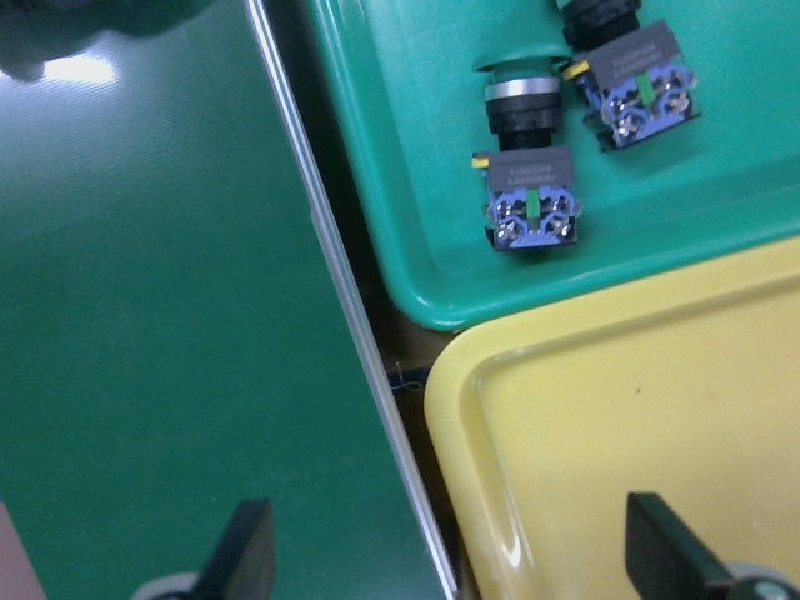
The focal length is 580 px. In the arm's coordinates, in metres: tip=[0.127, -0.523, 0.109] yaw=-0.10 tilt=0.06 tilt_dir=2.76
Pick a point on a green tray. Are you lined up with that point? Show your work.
Green tray: pixel (706, 190)
Spot straight below the gripper: (442, 420)
Gap right in the image ≈ 0.115 m
Gap up in the image ≈ 0.092 m
Image right, in the arm's axes = (cos(yaw), sin(yaw)) = (cos(-0.10), sin(-0.10)) = (0.995, -0.100)
Image up, in the arm's axes = (-sin(yaw), cos(yaw)) = (0.100, 0.995)
Move = gap right × image right + gap up × image up = 0.115 × (0.995, -0.100) + 0.092 × (0.100, 0.995) = (0.124, 0.080) m
Goal = tip + move = (0.127, -0.523) + (0.124, 0.080) = (0.251, -0.443) m
Distance to move = √(0.124² + 0.080²) = 0.148 m
Lined up (within 0.02 m)? 0.148 ≥ 0.02, so no
